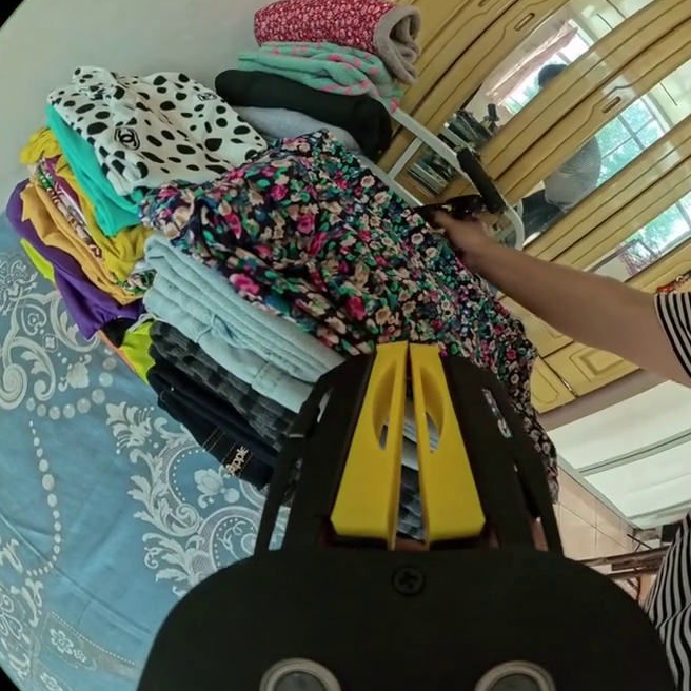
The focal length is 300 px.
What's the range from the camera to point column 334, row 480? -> It's roughly 7.1 centimeters from the lens.
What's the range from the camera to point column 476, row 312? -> It's roughly 53.1 centimeters from the lens.
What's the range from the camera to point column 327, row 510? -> It's roughly 6.5 centimeters from the lens.
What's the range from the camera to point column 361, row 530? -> It's roughly 6.1 centimeters from the lens.
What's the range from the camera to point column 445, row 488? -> It's roughly 6.5 centimeters from the lens.
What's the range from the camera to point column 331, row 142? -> It's roughly 41.1 centimeters from the lens.
